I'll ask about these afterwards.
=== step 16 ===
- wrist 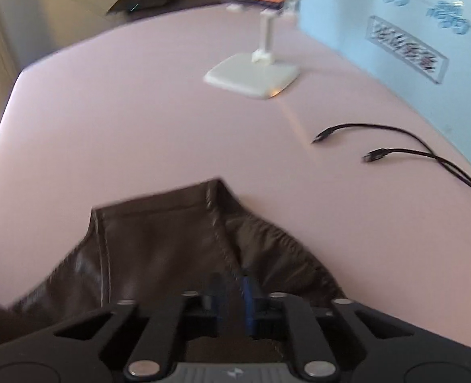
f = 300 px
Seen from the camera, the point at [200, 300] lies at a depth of 10 cm.
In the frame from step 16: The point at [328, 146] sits 27 cm from the camera.
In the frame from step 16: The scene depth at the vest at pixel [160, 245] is 20 cm.
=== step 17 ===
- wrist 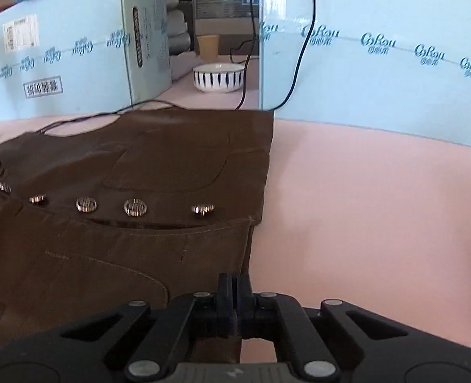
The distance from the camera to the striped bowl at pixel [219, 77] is 55 cm.
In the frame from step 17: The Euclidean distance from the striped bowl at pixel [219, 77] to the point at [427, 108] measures 38 cm.
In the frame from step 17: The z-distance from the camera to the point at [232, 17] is 199 cm.
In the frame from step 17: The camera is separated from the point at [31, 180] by 29 cm.
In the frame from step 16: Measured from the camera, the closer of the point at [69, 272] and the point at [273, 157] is the point at [69, 272].
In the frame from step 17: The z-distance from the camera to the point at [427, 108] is 39 cm.
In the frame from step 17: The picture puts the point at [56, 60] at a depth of 47 cm.
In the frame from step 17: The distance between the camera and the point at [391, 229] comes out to 24 cm.
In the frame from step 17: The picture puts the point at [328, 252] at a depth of 22 cm.
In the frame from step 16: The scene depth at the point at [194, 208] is 22 cm.
